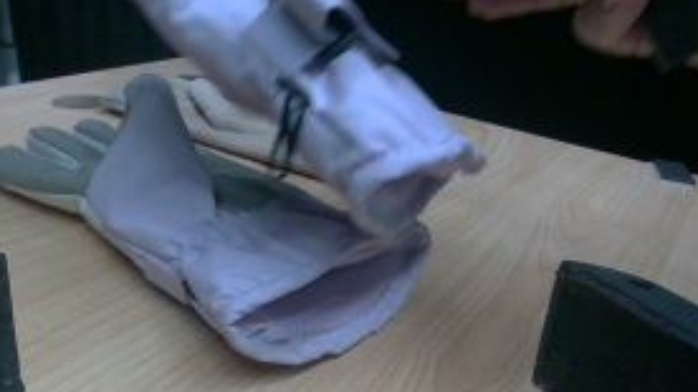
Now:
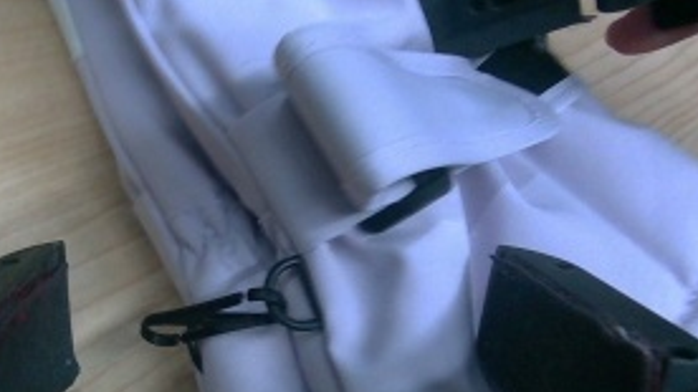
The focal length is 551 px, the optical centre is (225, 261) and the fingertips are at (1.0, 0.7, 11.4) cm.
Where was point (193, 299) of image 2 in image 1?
[191, 276]
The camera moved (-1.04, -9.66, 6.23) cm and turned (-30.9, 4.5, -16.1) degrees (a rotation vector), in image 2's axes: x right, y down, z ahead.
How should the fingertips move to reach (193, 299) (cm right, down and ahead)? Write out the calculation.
Match in image 1: (191, 276)
Lens distortion: small
Without the rotation = (191, 276) rotated by (30.9, -4.5, 16.1) degrees = (182, -65)
Disparity in y = -65 - 299 = -364 px
Pixels from centre = -65 - 261 = -326 px
Depth = (focal length * move down - pixels from centre * move ahead) / disparity = (551 * (-9.66) - (-326) * 6.23) / (-364) = (-5322.66 - (-2030.98)) / (-364) = -3291.68 / (-364) = 9.0 cm
Right of the camera = (x - centre x) * depth / focal length = (193 - 225) * 9.0 / 551 = -0.5 cm
Down from the camera = (y - centre y) * depth / focal length = (299 - 261) * 9.0 / 551 = 0.6 cm
From the fingertips = (right, down, depth) - fingertips = (-0.5, 0.6, 9.0) - (1.0, 0.7, 11.4) = (-1.5, -0.1, -2.4) cm
If I closed now, would that point be between the fingertips? yes
